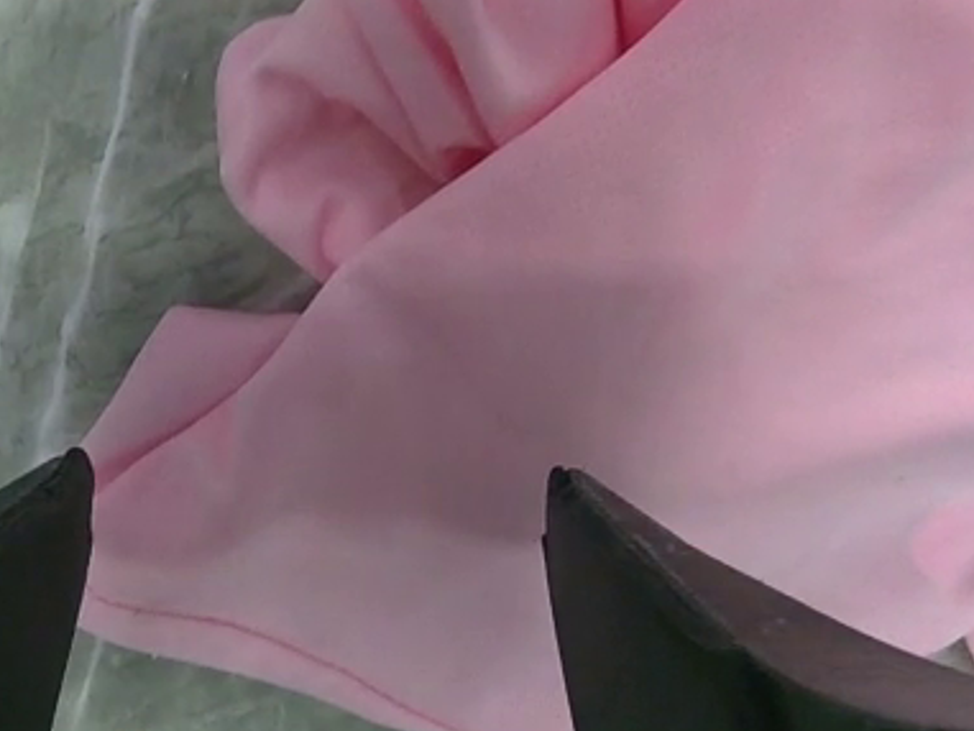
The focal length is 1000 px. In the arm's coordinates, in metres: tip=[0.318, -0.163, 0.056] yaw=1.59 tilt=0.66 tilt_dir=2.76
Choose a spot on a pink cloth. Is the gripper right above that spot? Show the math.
Pink cloth: at (709, 131)
Going straight down, the gripper lands at: (287, 439)
Error right in the image ~ 0.053 m
Error up in the image ~ 0.051 m
Image right, in the arm's axes = (cos(yaw), sin(yaw)) = (cos(1.59), sin(1.59)) = (-0.019, 1.000)
Image up, in the arm's axes = (-sin(yaw), cos(yaw)) = (-1.000, -0.019)
Move = error right * image right + error up * image up = 0.053 * (-0.019, 1.000) + 0.051 * (-1.000, -0.019) = (-0.052, 0.052) m
New position = tip + move = (0.318, -0.163) + (-0.052, 0.052) = (0.266, -0.111) m
Length of the move = sqrt((-0.052)**2 + 0.052**2) = 0.074 m
Lined up (within 0.02 m)? 0.074 >= 0.02, so no
